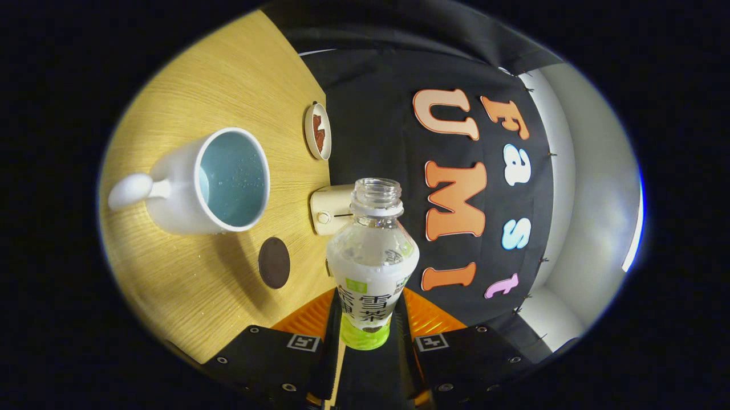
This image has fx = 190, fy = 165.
Question: At what distance from the camera does the surface at x=219, y=267 appear? Tell me briefly.
Answer: About 155 millimeters.

Question: Which sits closer to the camera, the uncapped bottle seen at x=372, y=256 or the surface at x=479, y=120, in this frame? Answer in a sentence.
Answer: The uncapped bottle seen at x=372, y=256 is the nearer one.

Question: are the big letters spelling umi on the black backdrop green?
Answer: no, those letters are orange, not green.

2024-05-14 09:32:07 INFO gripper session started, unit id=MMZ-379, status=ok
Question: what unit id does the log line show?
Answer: the log line shows unit id MMZ-379.

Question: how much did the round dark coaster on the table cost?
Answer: can't tell from the photo

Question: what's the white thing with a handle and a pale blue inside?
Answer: that's a mug.

